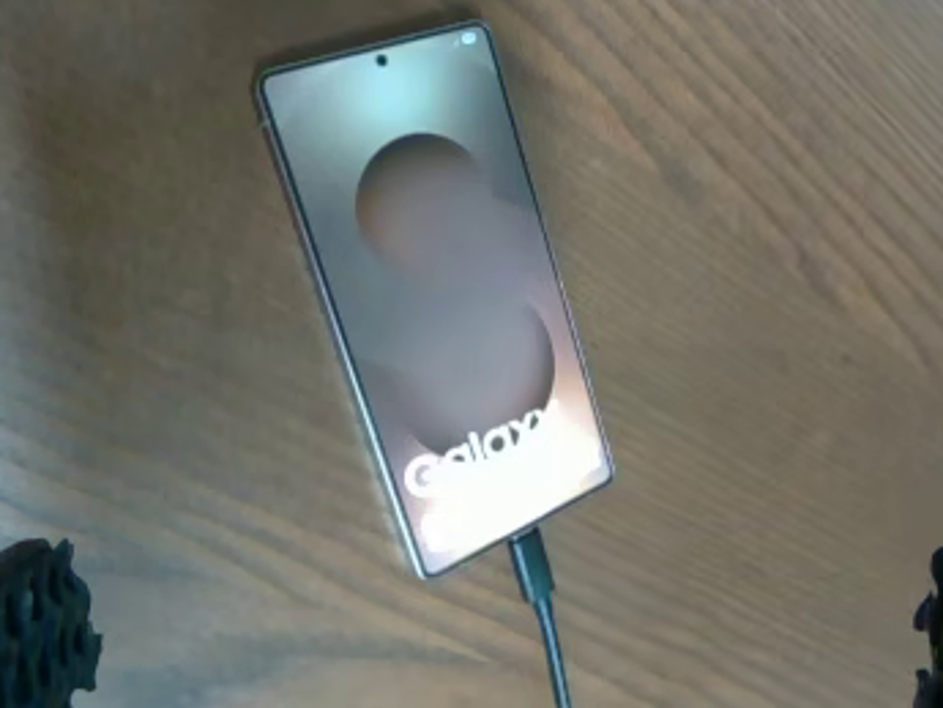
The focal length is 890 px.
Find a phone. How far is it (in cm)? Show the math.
Location: (389, 118)
Endpoints: (368, 46), (508, 535)
Size in pixels = sqrt((508 - 368)^2 + (535 - 46)^2) = 509 px
Actual size: about 16.0 cm
Depth = focal length * actual size / size in pixels = 890 * 16.0 / 509 = 28.0 cm
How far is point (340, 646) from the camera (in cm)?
27.1
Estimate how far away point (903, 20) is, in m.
0.403
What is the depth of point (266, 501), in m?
0.259
